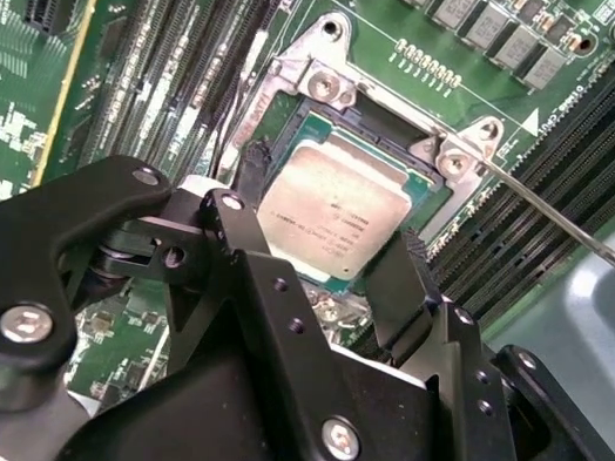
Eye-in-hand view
farther from camera (the spot at column 353, row 222 vs the spot at column 134, row 207): the spot at column 353, row 222
cpu in frame: yes
the spot at column 346, row 225–the spot at column 189, row 18 distance: 7.6 centimetres
